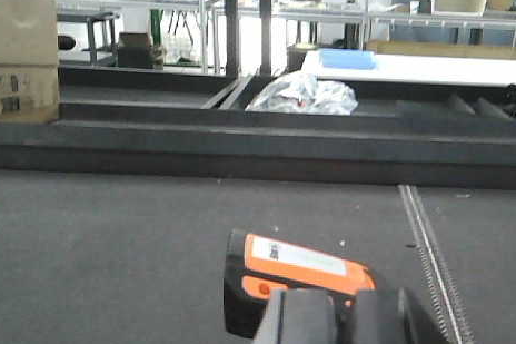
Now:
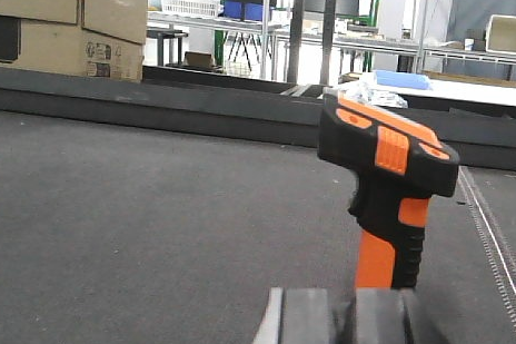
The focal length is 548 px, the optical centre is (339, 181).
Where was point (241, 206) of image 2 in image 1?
[170, 284]
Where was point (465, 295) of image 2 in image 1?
out of view
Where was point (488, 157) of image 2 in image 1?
[437, 175]
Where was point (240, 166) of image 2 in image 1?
[170, 219]
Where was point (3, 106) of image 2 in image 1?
out of view
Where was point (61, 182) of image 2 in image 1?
out of view
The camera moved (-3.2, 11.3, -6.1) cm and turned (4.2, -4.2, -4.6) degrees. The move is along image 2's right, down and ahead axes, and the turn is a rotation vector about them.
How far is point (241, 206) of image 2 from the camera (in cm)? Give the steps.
Same point in image 1: (170, 284)
Lens distortion: small
Without the rotation = (170, 284) rotated by (-4.2, 4.2, 4.6) degrees = (202, 311)
Shift in y = 311 − 206 = 105 px
Pixels from centre = 311 − 181 = 130 px
Depth = (focal length × move down − pixels from centre × move ahead) ÷ shift = (548 × 11.3 − 130 × (-6.1)) ÷ 105 = (6192.4 − (-793)) ÷ 105 = 6985.4 ÷ 105 = 66.5 cm
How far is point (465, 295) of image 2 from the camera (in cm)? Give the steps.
Same point in image 1: out of view, so can't triangulate
Depth by eye ≈ 50.8 cm
